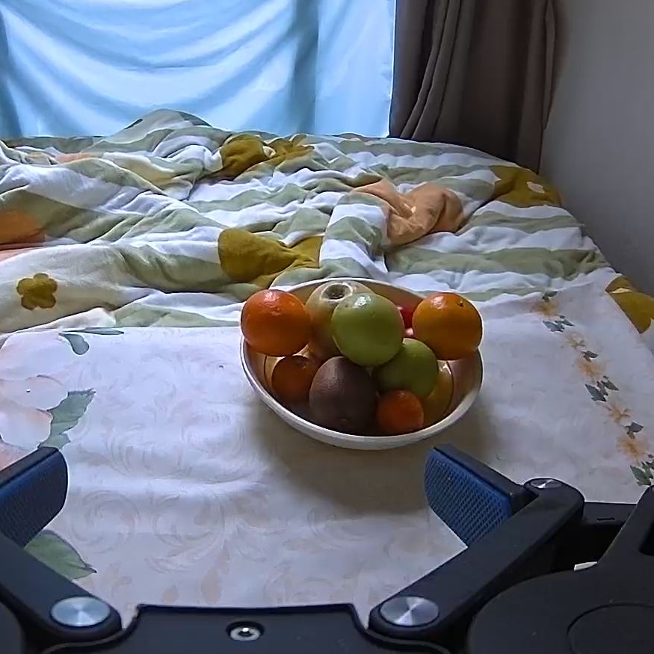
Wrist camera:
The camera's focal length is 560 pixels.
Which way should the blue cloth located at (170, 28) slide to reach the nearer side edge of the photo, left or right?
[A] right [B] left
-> [B]
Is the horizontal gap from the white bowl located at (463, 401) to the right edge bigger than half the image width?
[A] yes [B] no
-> [B]
